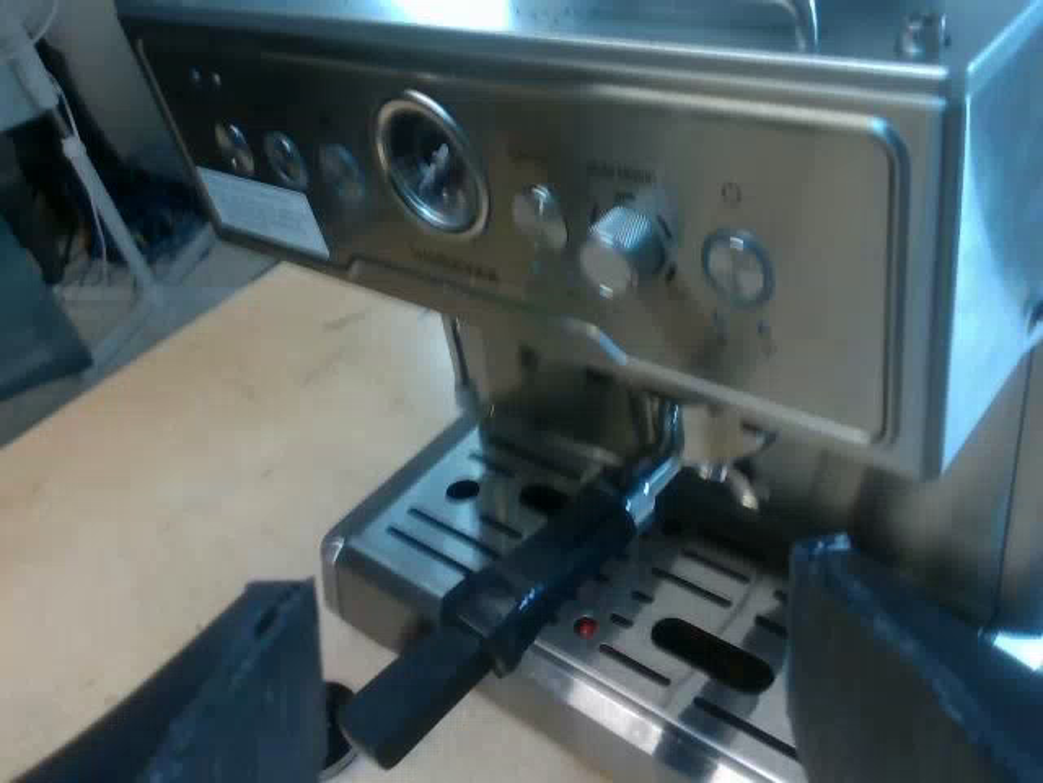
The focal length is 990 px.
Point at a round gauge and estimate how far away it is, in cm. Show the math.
Location: (432, 162)
Opposite edges: (395, 100), (468, 237)
Apparent span = √((468 − 395)² + (237 − 100)²) = 155 px
Real span ≈ 4.4 cm
Distance from the camera = focal length × real span / apparent span = 990 × 4.4 / 155 = 28.1 cm
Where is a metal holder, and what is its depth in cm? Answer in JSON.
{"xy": [647, 486], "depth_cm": 35.9}
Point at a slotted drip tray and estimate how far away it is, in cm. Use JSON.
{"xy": [652, 628], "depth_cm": 44.2}
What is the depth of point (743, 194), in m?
0.22
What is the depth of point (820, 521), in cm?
45.6
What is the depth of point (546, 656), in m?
0.44
